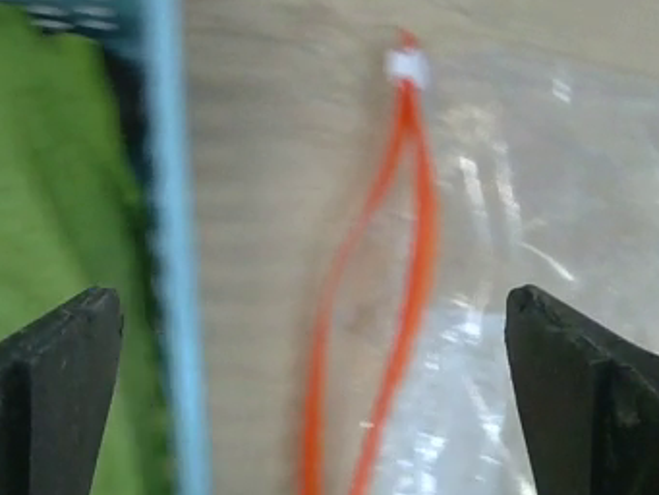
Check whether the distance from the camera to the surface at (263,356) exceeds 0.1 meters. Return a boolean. True
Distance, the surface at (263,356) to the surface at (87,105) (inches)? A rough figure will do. approx 5 inches
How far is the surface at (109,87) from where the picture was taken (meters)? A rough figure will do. The camera is 0.23 meters from the surface at (109,87).
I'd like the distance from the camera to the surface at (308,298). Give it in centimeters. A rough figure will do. It's about 29 centimeters away.
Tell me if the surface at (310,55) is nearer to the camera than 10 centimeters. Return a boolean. False
